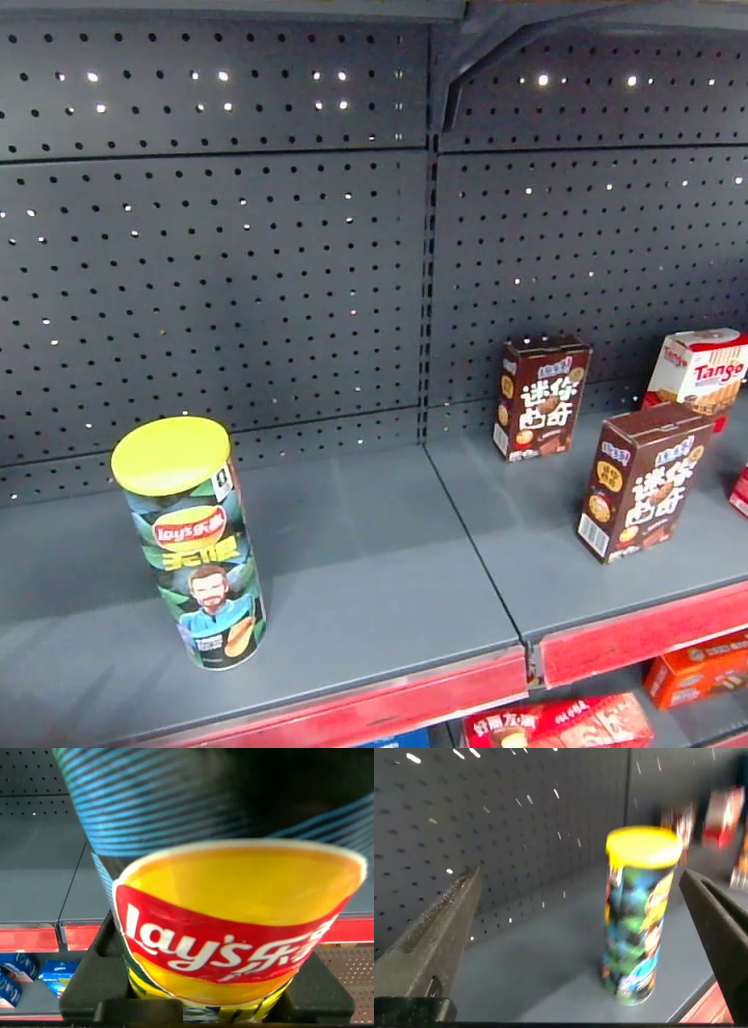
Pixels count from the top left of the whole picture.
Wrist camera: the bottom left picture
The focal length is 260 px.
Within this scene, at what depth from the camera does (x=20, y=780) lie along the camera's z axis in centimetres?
51.1

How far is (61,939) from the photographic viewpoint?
394 millimetres

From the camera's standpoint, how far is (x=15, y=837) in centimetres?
52.8

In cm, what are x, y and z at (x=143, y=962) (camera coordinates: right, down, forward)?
(-1.1, 1.9, 6.6)

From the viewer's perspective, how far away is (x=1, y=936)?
384 mm

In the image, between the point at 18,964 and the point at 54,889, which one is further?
the point at 18,964

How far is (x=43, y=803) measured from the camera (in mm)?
551

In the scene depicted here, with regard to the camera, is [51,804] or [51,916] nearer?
[51,916]

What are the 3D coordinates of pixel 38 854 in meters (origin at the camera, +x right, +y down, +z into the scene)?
(-0.296, -0.066, 0.493)

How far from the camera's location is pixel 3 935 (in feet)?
1.256

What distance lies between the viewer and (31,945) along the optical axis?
0.396 meters

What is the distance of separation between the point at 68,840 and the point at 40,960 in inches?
18.01

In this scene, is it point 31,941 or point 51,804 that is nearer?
point 31,941

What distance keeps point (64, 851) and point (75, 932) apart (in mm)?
197

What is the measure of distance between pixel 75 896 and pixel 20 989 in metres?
0.509

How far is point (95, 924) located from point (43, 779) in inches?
13.69

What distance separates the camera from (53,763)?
489 mm
